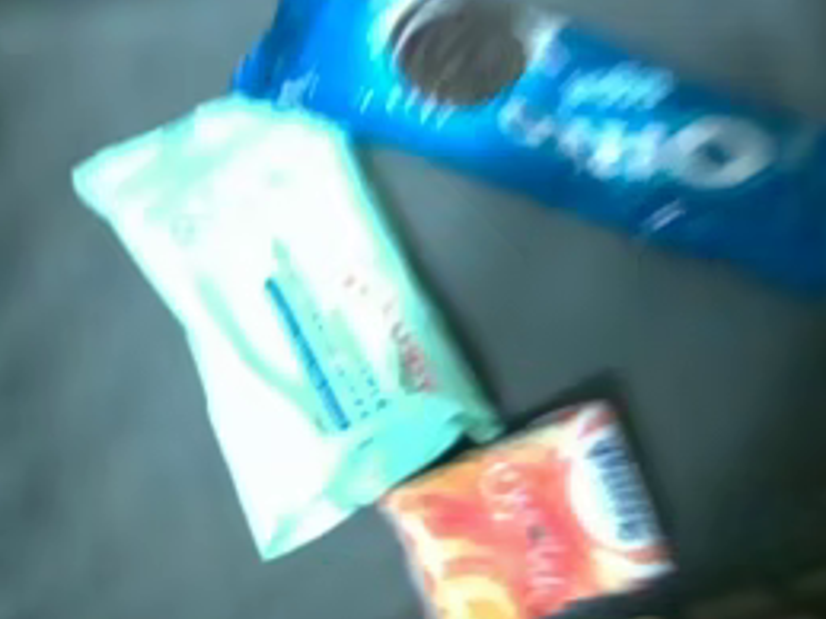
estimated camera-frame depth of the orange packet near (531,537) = 29.7 centimetres
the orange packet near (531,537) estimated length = 7.2 centimetres
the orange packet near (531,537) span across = 5.1 centimetres
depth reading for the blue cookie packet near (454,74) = 32.3 centimetres
